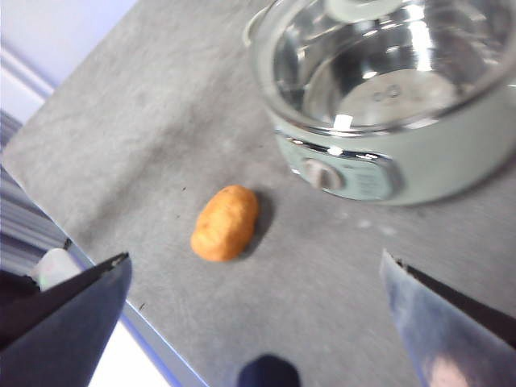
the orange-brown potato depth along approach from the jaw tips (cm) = 22.8
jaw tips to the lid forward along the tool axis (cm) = 33.8
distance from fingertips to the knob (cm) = 19.4
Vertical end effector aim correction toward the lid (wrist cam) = up
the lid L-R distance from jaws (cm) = right by 13.3
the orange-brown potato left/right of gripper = left
